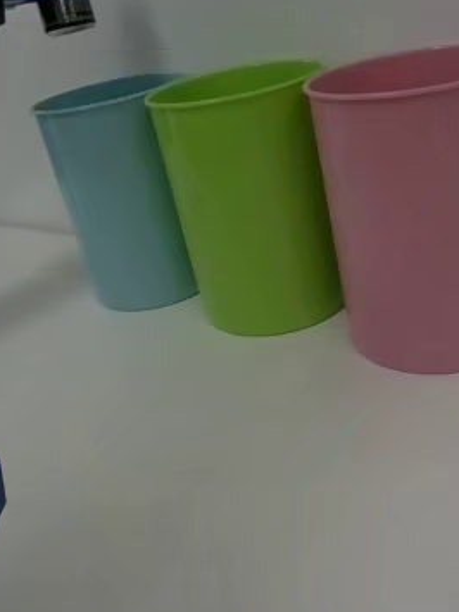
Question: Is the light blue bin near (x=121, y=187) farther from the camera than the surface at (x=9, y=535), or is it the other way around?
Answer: The light blue bin near (x=121, y=187), it's more distant.

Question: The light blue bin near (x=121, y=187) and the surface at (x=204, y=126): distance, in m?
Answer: The distance is about 0.144 m.

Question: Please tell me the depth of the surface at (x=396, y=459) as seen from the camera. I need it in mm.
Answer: It's about 432 mm away.

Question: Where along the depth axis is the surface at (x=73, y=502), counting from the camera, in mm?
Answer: Its depth is about 459 mm.

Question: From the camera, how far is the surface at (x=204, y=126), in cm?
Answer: The surface at (x=204, y=126) sits about 50.1 cm away.

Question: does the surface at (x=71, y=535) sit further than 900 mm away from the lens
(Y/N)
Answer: N

